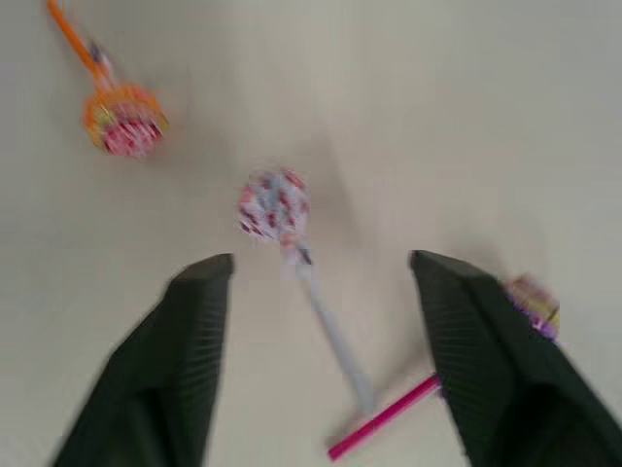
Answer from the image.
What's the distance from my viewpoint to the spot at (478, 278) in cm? Around 7.6 centimetres
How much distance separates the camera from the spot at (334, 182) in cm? Around 14.8 centimetres
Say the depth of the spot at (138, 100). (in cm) Around 15.1 centimetres
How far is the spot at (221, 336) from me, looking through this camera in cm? Around 8.5 centimetres
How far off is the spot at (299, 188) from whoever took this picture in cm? Around 14.3 centimetres
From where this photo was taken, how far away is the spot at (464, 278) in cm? Around 7.6 centimetres
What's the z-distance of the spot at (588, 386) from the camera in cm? Around 6.4 centimetres
